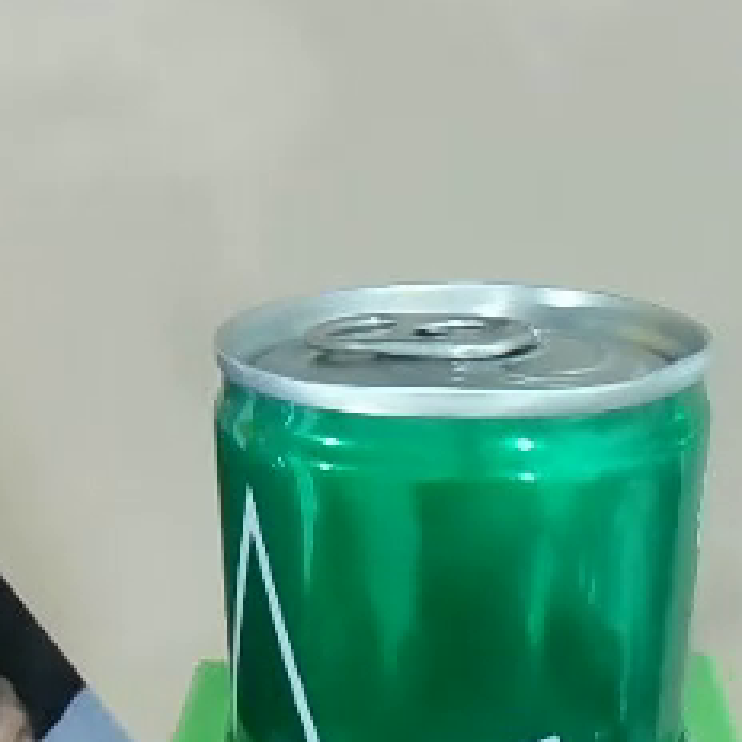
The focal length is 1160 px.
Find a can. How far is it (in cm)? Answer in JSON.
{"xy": [458, 468], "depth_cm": 10.0}
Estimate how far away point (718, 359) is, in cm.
41.1
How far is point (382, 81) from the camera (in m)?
0.402
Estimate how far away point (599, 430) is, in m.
0.101
